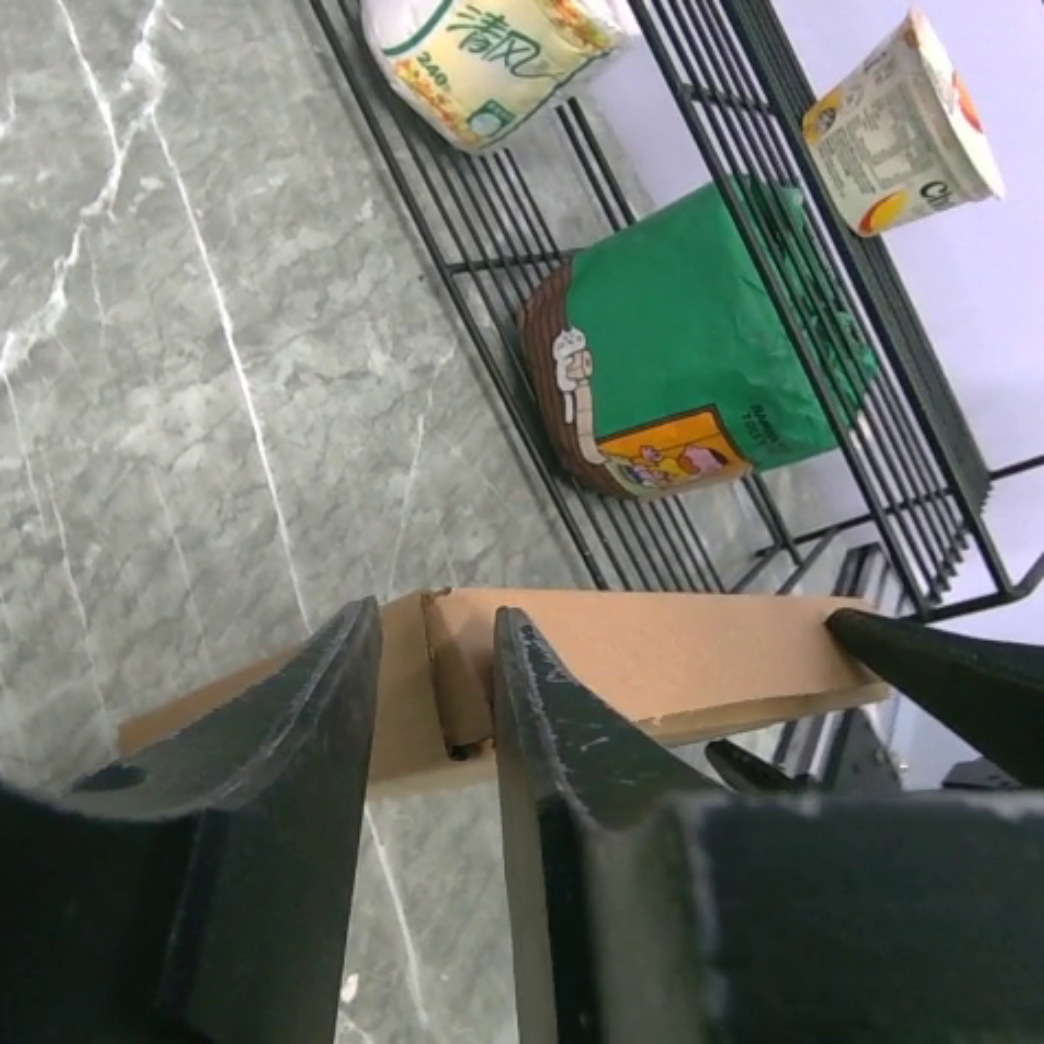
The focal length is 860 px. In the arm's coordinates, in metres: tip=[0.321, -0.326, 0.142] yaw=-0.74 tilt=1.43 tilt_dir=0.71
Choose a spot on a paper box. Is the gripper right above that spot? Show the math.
Paper box: at (691, 665)
Going straight down, the gripper lands at: (432, 625)
Gap right in the picture ≈ 0.070 m
Gap up in the picture ≈ 0.009 m (as if seen from straight overhead; perspective puts the point's pixel below the landing spot)
Picture right, in the arm's axes = (cos(yaw), sin(yaw)) = (cos(-0.74), sin(-0.74)) = (0.738, -0.674)
Picture up, in the arm's axes = (-sin(yaw), cos(yaw)) = (0.674, 0.738)
Move = gap right × picture right + gap up × picture up = 0.070 × (0.738, -0.674) + 0.009 × (0.674, 0.738) = (0.058, -0.041) m
New position = tip + move = (0.321, -0.326) + (0.058, -0.041) = (0.379, -0.367) m
Distance to move = √(0.058² + (-0.041)²) = 0.071 m
Lined up (within 0.02 m)? 0.071 ≥ 0.02, so no
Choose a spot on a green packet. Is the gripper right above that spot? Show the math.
Green packet: at (672, 384)
Going straight down, the gripper lands at: (432, 625)
Gap right in the picture ≈ 0.158 m
Gap up in the picture ≈ 0.163 m
Picture right, in the arm's axes = (cos(yaw), sin(yaw)) = (cos(-0.74), sin(-0.74)) = (0.738, -0.674)
Picture up, in the arm's axes = (-sin(yaw), cos(yaw)) = (0.674, 0.738)
Move = gap right × picture right + gap up × picture up = 0.158 × (0.738, -0.674) + 0.163 × (0.674, 0.738) = (0.226, 0.014) m
New position = tip + move = (0.321, -0.326) + (0.226, 0.014) = (0.547, -0.312) m
Distance to move = √(0.226² + 0.014²) = 0.226 m
Lined up (within 0.02 m)? 0.226 ≥ 0.02, so no
